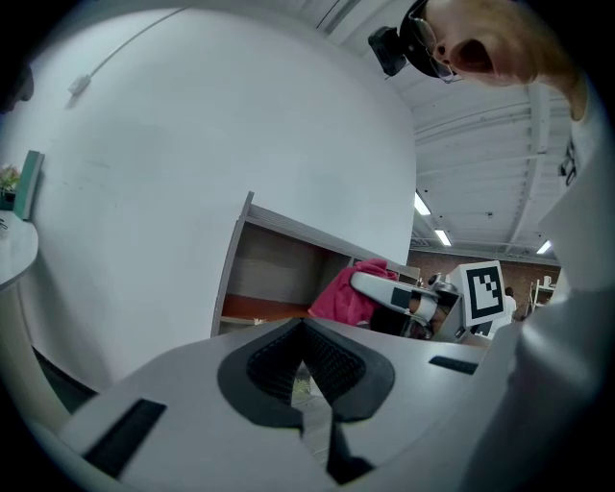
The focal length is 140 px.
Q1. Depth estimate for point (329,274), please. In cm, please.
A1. Looks like 47.3 cm.

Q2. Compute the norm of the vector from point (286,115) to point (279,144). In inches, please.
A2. The distance is about 5.4 in.

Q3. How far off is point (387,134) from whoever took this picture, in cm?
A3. About 70.8 cm from the camera.

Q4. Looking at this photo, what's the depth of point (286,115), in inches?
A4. About 16.3 in from the camera.

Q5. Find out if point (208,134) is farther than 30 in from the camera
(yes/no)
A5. No

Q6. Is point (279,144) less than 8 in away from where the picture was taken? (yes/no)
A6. No

